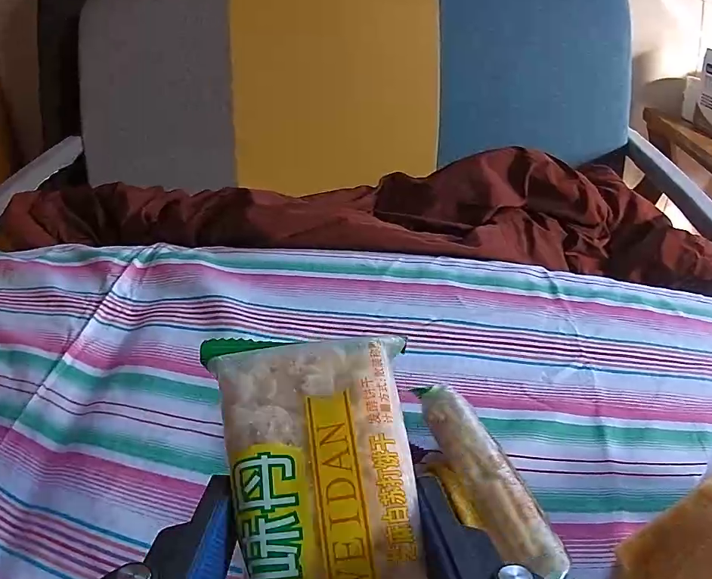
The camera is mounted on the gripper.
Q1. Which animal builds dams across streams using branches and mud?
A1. A beaver.

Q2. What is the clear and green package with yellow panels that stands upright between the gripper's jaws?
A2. It is a packet of biscuits or crackers.

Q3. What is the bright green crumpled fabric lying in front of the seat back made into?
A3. The crumpled fabric there is reddish-brown, not bright green, and it's not clear what it is made into.

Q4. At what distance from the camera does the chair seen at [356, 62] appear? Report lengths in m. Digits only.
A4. 0.764

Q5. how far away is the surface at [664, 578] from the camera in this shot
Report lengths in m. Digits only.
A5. 0.136

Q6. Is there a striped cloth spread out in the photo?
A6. Yes, a striped cloth covers the surface in the photo.

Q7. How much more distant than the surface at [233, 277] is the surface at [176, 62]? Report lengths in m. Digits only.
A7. 0.448

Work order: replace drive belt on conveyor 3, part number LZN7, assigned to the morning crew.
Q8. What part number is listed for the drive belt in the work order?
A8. The part number listed for the drive belt is LZN7.

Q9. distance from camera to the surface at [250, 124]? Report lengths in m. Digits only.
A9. 0.833

